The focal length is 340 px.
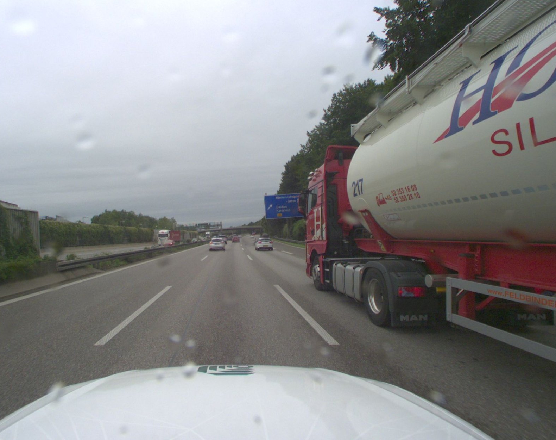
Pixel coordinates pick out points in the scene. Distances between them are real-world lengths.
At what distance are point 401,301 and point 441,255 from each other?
2.89ft

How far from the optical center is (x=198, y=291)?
31.0 ft

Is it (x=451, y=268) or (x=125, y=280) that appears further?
(x=125, y=280)

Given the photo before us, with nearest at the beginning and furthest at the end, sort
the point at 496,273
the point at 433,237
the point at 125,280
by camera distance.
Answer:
the point at 496,273 → the point at 433,237 → the point at 125,280

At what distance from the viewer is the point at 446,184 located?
443 centimetres

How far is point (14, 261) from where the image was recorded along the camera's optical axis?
30.3 feet

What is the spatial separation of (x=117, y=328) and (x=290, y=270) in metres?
10.9

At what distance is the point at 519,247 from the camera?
4050 mm

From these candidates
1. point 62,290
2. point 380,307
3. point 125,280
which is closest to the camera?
point 380,307

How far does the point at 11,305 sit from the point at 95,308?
2232 mm

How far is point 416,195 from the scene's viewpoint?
5086 mm

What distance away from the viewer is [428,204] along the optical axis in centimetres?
501

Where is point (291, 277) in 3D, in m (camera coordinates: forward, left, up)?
(12.88, -0.40, -2.14)

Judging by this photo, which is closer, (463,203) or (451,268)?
(463,203)

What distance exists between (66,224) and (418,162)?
5876 cm

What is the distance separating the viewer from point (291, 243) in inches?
2296

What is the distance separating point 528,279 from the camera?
370 centimetres

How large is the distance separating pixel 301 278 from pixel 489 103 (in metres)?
9.84

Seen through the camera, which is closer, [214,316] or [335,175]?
[214,316]

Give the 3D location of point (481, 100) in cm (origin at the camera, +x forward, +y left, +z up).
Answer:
(381, -195, 114)

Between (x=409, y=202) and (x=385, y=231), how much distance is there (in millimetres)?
2326

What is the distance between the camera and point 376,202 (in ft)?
20.5

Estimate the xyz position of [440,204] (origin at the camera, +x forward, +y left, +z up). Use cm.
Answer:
(473, -199, 18)
